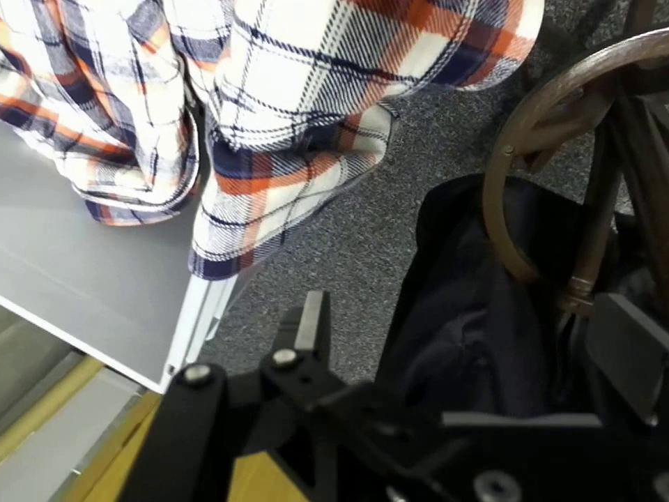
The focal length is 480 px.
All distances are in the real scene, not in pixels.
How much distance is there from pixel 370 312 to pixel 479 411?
109.9 centimetres

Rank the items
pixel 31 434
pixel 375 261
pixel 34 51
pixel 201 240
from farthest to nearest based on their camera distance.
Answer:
pixel 31 434
pixel 375 261
pixel 34 51
pixel 201 240

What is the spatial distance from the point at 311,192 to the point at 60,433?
2.012 metres

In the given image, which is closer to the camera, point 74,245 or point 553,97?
point 553,97

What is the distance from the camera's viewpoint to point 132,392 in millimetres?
2112

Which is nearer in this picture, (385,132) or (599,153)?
(385,132)

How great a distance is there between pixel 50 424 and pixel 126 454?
30.7 centimetres

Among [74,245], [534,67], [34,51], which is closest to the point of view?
[34,51]

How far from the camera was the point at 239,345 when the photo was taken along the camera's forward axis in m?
1.733

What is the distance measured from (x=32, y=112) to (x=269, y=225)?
1.393 ft

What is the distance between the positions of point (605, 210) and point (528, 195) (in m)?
0.087

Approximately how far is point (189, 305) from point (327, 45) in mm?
243

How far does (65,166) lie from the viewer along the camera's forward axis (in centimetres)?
55.7

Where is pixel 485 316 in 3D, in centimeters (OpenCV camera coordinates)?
(11.6, 5.0, 36.1)

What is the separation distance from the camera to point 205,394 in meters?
0.104

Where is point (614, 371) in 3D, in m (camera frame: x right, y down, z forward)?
(0.086, 0.037, 0.141)

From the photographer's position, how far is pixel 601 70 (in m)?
0.335

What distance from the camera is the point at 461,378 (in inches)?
13.13

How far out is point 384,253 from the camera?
4.093ft

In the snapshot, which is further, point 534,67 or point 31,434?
point 31,434

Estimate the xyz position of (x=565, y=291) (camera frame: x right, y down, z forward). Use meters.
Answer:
(0.231, 0.040, 0.464)

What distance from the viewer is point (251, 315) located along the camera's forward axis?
5.266 feet

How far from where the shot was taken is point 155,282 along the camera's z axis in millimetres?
561
